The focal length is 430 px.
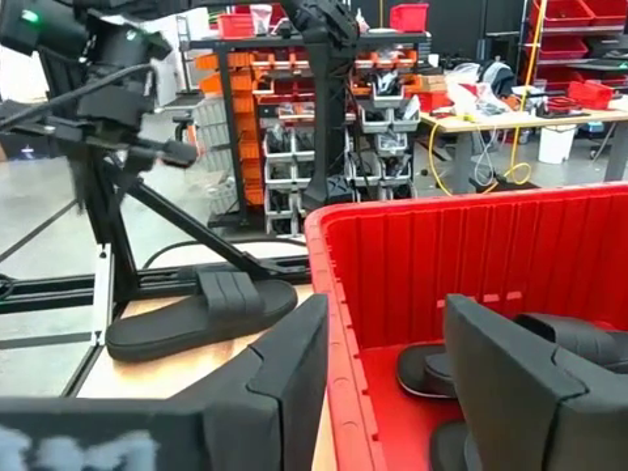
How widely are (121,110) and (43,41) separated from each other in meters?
0.11

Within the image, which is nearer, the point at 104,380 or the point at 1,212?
the point at 104,380

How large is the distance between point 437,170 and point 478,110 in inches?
24.38

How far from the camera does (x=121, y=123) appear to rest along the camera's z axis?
44.6cm

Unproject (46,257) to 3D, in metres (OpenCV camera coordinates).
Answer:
(-1.636, 0.133, 2.698)

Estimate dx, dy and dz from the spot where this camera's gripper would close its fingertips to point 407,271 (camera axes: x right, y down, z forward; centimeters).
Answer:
(10.0, 2.6, 41.9)

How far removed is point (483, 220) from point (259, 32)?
79.87 inches

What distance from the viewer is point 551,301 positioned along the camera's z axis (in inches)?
21.62

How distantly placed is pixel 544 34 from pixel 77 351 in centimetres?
465.3

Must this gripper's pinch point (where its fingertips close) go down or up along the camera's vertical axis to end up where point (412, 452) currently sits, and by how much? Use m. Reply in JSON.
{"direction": "down", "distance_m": 0.201}

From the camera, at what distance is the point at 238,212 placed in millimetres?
2893

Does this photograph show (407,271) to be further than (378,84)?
No

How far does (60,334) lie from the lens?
81.49 inches

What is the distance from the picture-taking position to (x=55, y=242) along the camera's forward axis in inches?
113.48

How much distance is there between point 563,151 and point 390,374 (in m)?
3.83

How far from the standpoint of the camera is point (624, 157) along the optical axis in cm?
273.5

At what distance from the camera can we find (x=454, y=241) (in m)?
0.51

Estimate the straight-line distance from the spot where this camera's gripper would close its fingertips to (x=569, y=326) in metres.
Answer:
0.39

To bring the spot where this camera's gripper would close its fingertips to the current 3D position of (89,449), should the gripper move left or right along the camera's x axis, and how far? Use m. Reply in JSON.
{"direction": "left", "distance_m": 0.037}

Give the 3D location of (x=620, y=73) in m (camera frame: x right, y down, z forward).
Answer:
(2.714, -1.432, 3.531)

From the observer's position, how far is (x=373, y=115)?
2.21 metres

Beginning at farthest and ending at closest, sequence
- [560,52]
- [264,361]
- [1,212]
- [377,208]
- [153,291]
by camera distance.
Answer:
1. [560,52]
2. [1,212]
3. [153,291]
4. [377,208]
5. [264,361]

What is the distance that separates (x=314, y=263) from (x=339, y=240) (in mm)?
127

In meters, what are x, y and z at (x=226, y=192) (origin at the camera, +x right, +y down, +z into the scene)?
(-0.597, -0.294, 2.983)

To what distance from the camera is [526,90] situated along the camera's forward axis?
2.41 meters

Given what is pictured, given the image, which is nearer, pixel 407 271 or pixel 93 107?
pixel 93 107

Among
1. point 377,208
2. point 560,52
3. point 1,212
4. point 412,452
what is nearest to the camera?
point 412,452
